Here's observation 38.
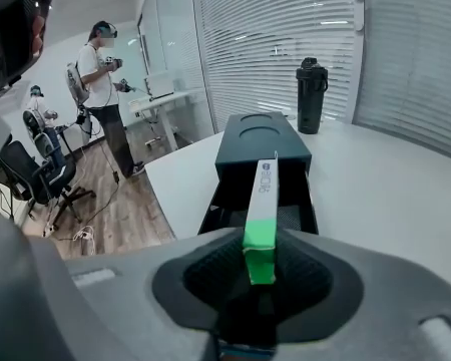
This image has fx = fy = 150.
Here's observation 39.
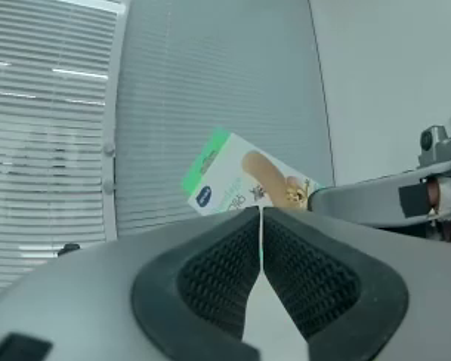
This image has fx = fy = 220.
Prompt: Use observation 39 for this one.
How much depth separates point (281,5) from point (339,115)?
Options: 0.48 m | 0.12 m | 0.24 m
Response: 0.24 m

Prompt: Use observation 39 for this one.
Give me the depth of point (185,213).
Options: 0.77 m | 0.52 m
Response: 0.77 m

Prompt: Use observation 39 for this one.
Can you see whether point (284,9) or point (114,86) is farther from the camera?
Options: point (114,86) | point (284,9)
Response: point (284,9)

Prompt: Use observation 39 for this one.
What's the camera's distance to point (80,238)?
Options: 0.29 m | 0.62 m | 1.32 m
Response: 0.62 m

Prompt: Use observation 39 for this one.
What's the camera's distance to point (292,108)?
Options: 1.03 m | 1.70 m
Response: 1.03 m

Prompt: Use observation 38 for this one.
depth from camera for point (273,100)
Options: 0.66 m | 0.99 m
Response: 0.66 m

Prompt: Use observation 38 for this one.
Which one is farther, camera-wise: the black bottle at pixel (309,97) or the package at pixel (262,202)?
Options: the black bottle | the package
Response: the black bottle

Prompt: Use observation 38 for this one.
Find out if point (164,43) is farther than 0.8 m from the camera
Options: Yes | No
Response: Yes

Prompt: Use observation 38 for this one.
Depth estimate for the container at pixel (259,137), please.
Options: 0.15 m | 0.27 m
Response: 0.27 m

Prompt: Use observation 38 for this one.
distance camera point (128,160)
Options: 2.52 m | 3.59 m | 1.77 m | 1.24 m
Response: 1.77 m

